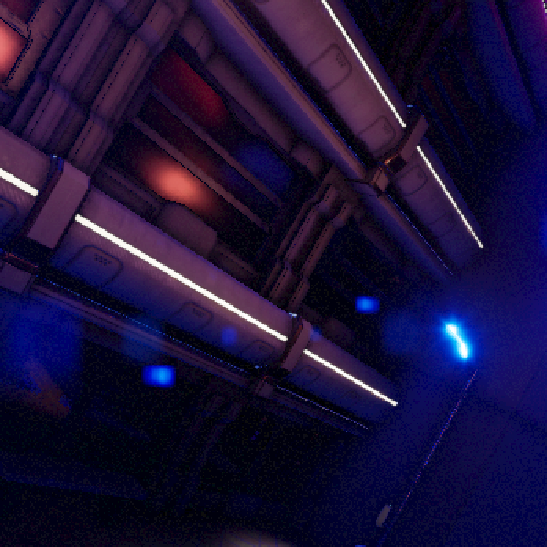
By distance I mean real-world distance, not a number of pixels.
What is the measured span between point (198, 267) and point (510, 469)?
8.36 metres

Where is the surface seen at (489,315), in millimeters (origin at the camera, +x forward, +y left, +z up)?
(12424, -5385, -1098)

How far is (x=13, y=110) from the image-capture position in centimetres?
667

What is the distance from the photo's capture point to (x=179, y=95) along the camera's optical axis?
8401 mm

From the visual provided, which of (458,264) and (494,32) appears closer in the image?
(494,32)

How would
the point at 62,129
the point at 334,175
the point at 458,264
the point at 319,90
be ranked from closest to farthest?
the point at 62,129, the point at 319,90, the point at 334,175, the point at 458,264

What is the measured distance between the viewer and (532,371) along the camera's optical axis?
11188 millimetres

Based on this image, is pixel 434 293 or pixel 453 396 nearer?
pixel 453 396

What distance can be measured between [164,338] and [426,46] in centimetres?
819

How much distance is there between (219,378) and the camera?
31.9 ft

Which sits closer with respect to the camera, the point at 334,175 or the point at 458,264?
the point at 334,175

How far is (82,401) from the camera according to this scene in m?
8.45

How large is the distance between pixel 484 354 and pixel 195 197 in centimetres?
788

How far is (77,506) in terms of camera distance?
8.15 m

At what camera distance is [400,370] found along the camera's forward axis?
13.2m

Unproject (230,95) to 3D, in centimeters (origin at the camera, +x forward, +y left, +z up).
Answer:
(884, 71, 290)

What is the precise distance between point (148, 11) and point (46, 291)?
4001 mm

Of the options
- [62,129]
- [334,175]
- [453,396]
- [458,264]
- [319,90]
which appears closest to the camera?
[62,129]

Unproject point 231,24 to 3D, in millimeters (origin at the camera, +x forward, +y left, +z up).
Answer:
(7673, 586, 3477)

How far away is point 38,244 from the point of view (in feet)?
20.4

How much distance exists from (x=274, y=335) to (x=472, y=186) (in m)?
7.97

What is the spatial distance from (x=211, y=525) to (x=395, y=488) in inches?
182

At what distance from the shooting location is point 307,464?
42.5 feet
